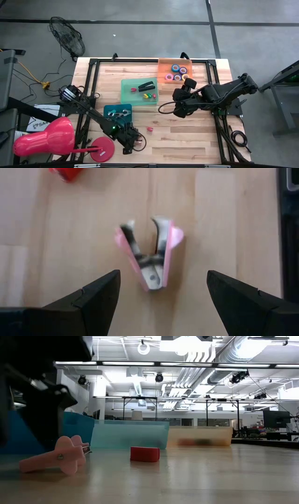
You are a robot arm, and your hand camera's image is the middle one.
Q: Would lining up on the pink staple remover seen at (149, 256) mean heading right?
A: No
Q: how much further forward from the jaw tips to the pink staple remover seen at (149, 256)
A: Still 12 mm.
